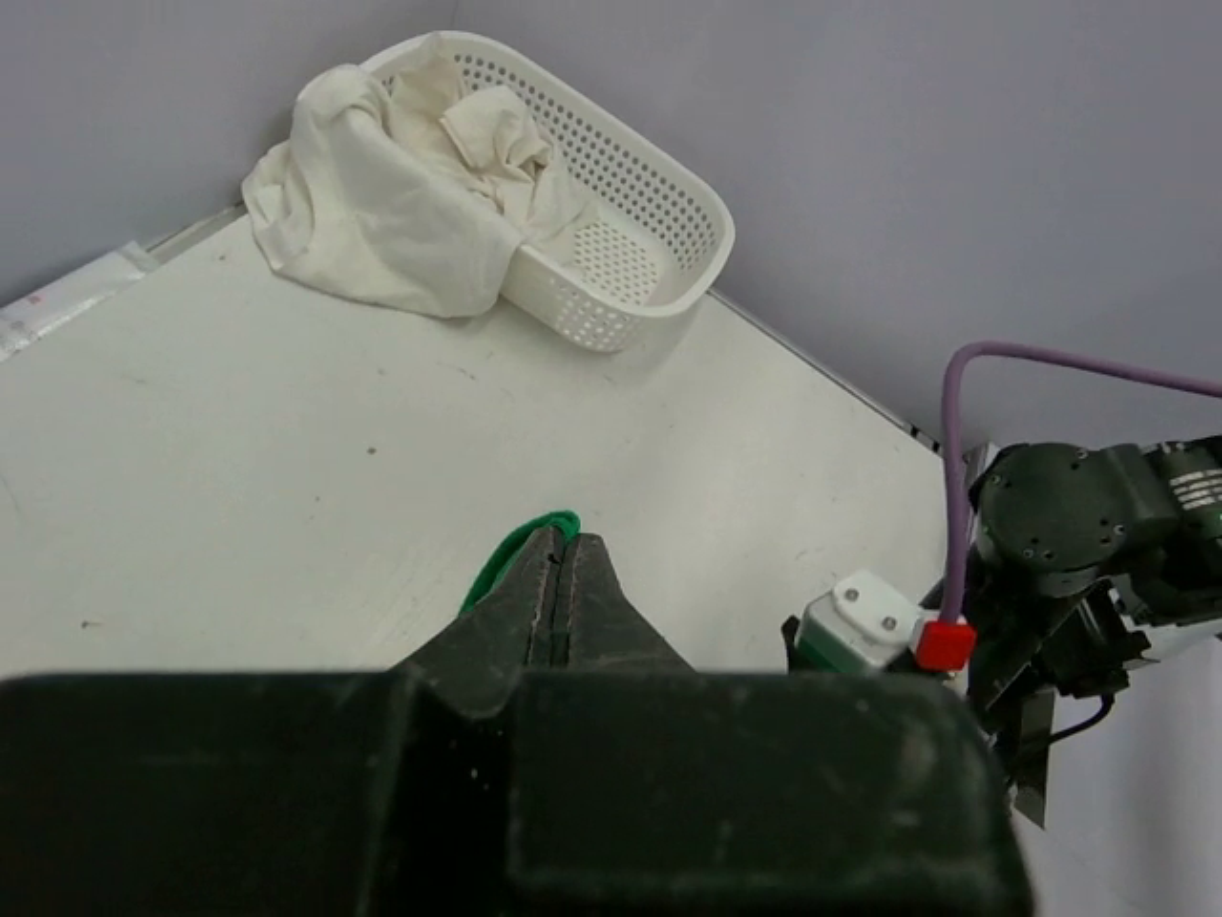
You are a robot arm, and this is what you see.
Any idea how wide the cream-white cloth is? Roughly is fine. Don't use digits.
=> Eleven inches.
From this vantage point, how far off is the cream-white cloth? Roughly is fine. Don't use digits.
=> Twenty-four inches.
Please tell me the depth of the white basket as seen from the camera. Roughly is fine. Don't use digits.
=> Thirty-one inches.
